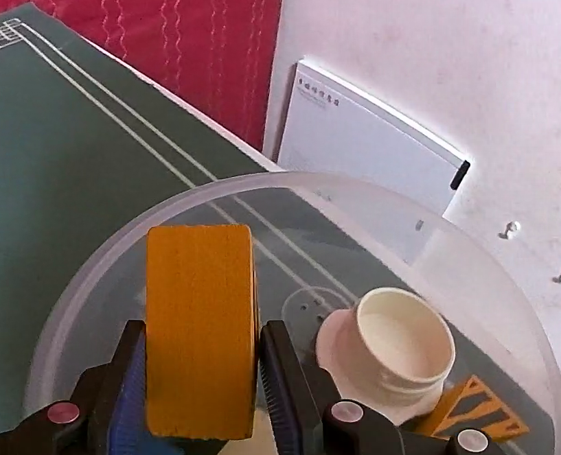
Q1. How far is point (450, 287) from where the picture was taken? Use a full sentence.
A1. Measured from the camera, point (450, 287) is 9 inches away.

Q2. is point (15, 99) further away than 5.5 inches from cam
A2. yes

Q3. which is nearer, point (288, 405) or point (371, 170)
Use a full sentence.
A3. Between point (288, 405) and point (371, 170), the one that comes first in depth is point (288, 405).

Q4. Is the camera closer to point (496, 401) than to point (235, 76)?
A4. yes

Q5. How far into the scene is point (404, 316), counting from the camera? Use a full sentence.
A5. From the lens, point (404, 316) is about 7 inches away.

